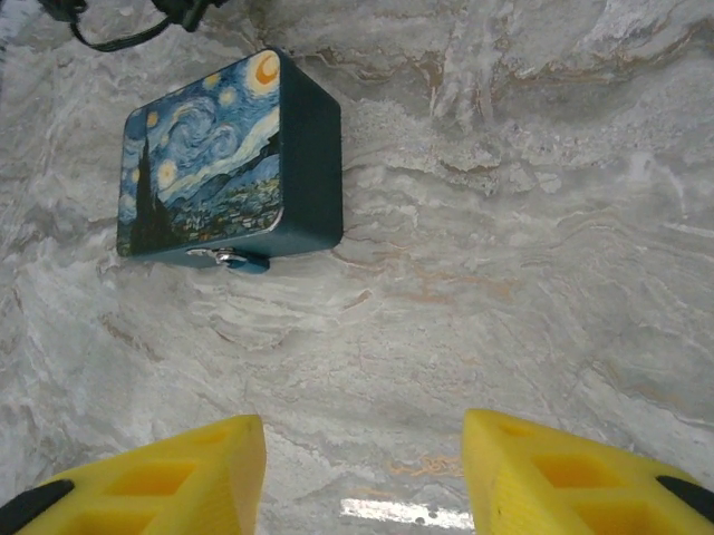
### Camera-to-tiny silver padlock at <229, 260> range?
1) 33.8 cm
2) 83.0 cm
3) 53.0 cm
1)

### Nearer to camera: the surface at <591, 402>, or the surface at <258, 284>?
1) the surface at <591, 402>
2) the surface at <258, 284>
1)

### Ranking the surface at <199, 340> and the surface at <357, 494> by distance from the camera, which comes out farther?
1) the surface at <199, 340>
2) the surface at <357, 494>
1)

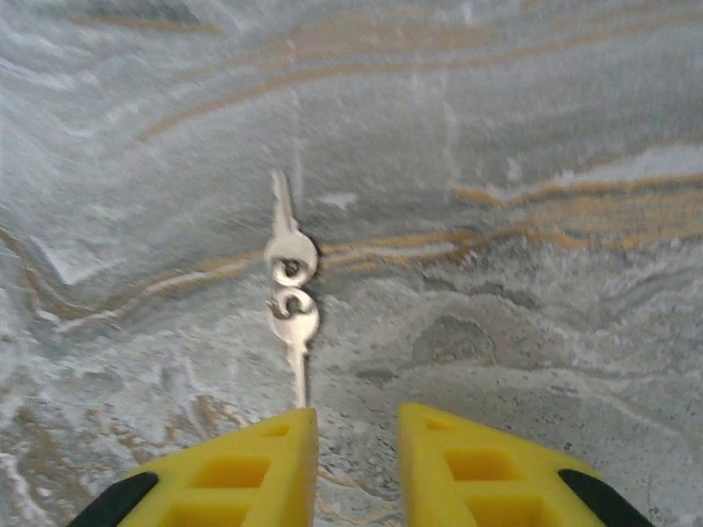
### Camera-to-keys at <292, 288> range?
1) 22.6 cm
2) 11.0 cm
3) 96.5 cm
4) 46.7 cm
2)

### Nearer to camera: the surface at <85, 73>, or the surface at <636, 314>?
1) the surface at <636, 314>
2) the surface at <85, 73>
1)

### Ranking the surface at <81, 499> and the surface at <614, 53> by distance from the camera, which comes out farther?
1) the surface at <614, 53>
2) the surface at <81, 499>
2)

